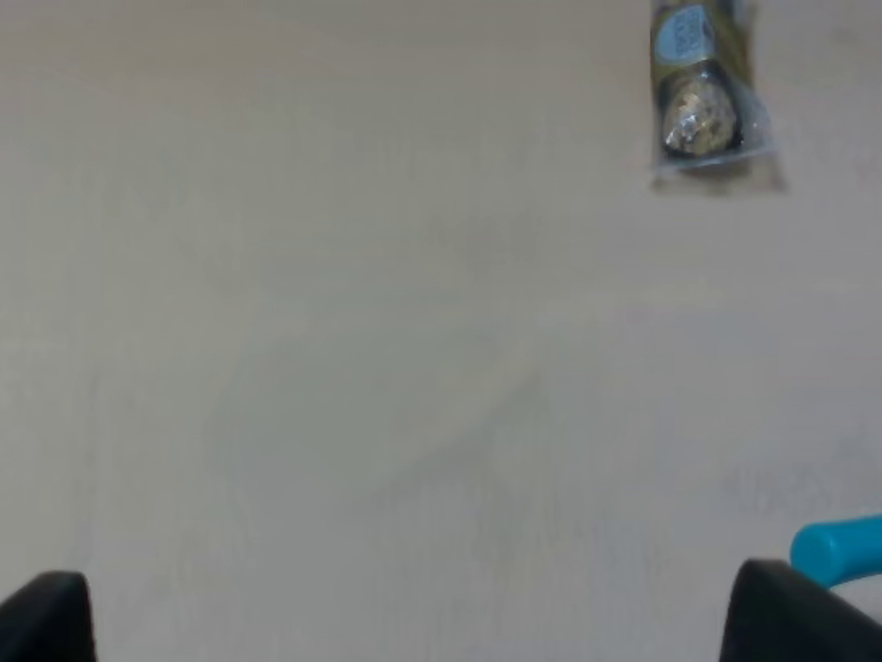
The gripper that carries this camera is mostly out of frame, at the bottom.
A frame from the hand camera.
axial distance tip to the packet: 36.9 centimeters.
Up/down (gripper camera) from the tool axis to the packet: Up.
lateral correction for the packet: Right.
